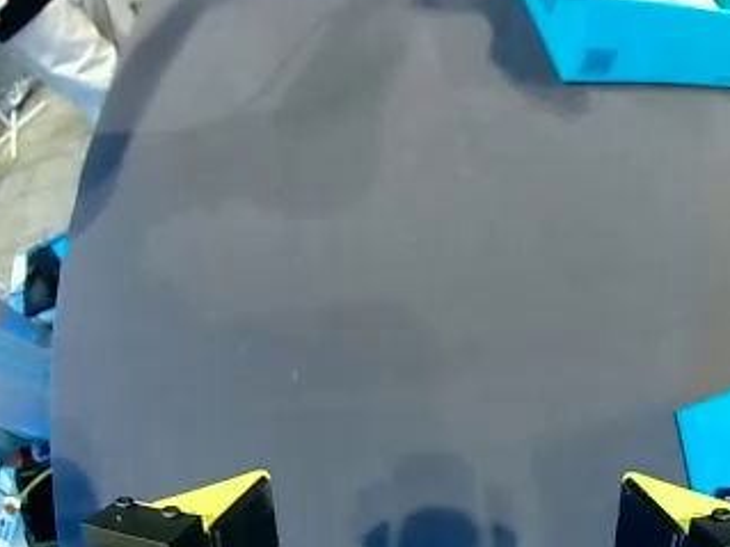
- pixel (x=667, y=271) z distance from camera: 419 millimeters
- pixel (x=612, y=431)/pixel (x=289, y=266) farther from lens: pixel (x=289, y=266)
- pixel (x=127, y=527) camera distance: 69 millimeters
- est. distance pixel (x=127, y=527) to pixel (x=207, y=447): 377 millimeters
- 3D distance between pixel (x=664, y=145) and pixel (x=667, y=271): 174 millimeters
- depth reading for pixel (x=305, y=108): 557 millimeters
